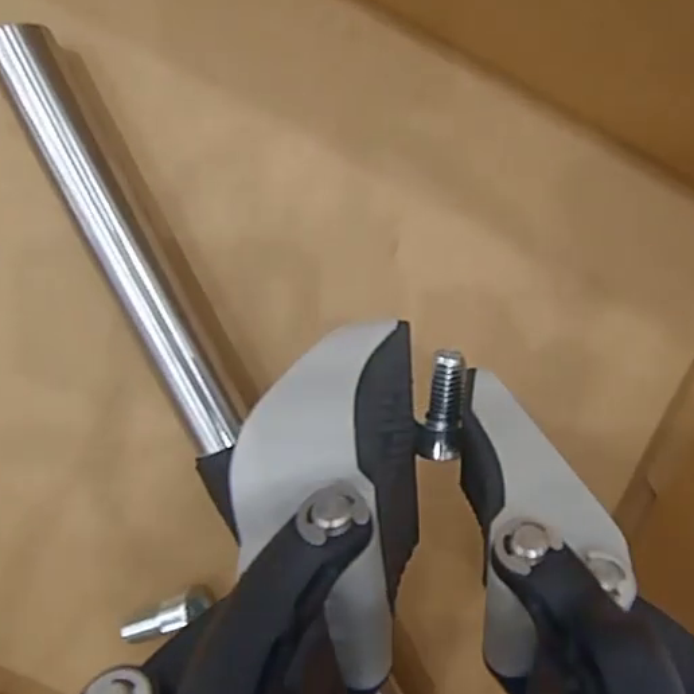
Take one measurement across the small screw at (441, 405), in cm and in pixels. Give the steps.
Actual span ~ 2.2 cm
Opposite edges: (436, 462), (446, 350)
Apparent span = sqrt((446 - 436)**2 + (462 - 350)**2) = 112 px
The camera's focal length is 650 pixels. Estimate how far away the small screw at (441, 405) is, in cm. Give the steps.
Depth = focal length * actual span / apparent span = 650 * 2.2 / 112 = 12.8 cm
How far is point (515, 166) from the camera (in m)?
0.161
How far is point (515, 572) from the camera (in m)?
0.087
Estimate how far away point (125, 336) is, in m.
0.156
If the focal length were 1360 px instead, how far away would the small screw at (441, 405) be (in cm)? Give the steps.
Depth = focal length * actual span / apparent span = 1360 * 2.2 / 112 = 26.7 cm
